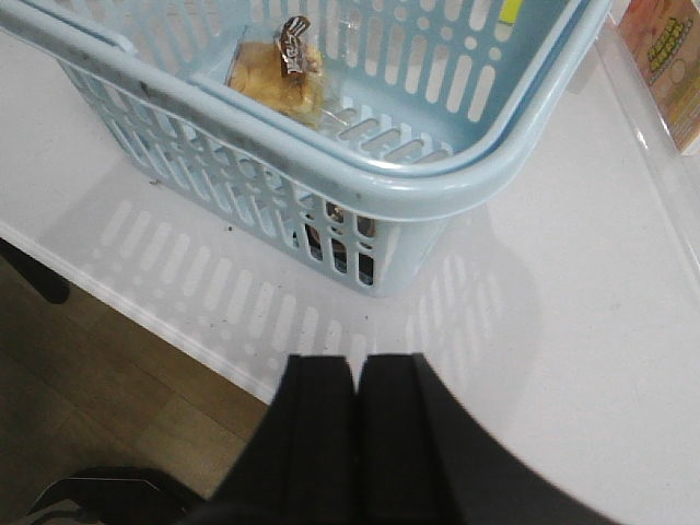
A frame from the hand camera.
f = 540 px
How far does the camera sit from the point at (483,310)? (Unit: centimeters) About 38.5 centimeters.
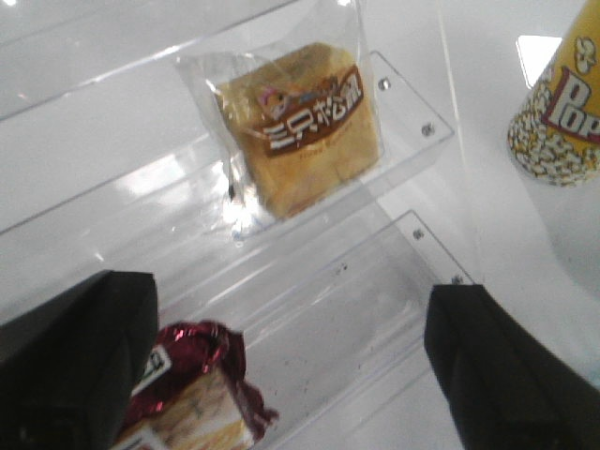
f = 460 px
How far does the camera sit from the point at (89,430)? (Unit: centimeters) About 7.0 centimeters.
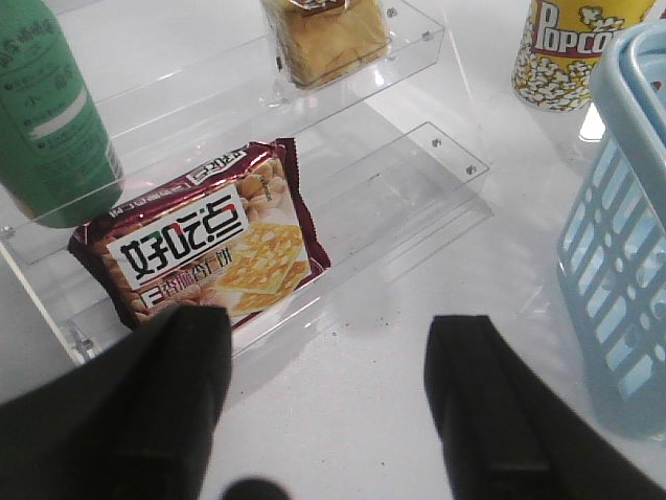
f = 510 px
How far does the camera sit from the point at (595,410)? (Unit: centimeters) About 35.8 centimeters.
